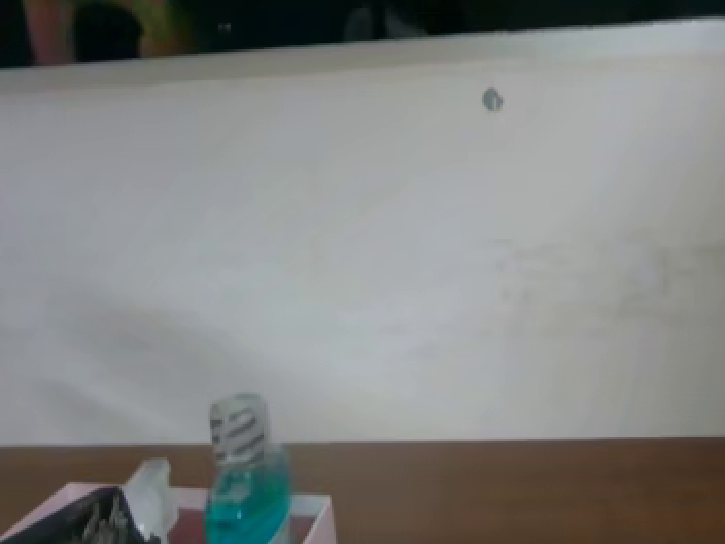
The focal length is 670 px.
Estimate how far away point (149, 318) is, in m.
0.680
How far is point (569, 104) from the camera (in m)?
0.593
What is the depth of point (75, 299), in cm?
68.2
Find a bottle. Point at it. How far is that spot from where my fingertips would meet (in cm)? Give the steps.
Where the fingertips would meet: pixel (453, 523), depth ≈ 9.5 cm
Bottle: pixel (248, 526), depth ≈ 36.2 cm
Ahead = object depth - fingertip depth = 36.2 - 9.5 = 26.7 cm
Right of the fingertips ≈ -11.2 cm
Down from the fingertips ≈ 10.0 cm
Total distance = √(ahead² + right² + down²) = √(26.7² + (-11.2)² + 10.0²) = 30.6 cm
